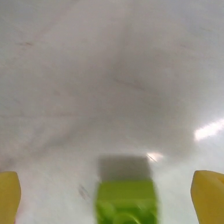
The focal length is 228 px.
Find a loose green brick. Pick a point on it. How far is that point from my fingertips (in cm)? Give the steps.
Where the fingertips would meet: pixel (105, 183), depth ≈ 9.3 cm
Loose green brick: pixel (127, 209), depth ≈ 11.0 cm
Forward = object depth - fingertip depth = 11.0 - 9.3 = 1.7 cm
Right of the fingertips ≈ 1.1 cm
Down from the fingertips ≈ 2.0 cm
Total distance = sqrt(forward^2 + right^2 + down^2) = sqrt(1.7^2 + 1.1^2 + 2.0^2) = 2.8 cm
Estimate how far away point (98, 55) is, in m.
0.12
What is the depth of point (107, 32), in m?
0.12
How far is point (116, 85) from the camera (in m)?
0.12
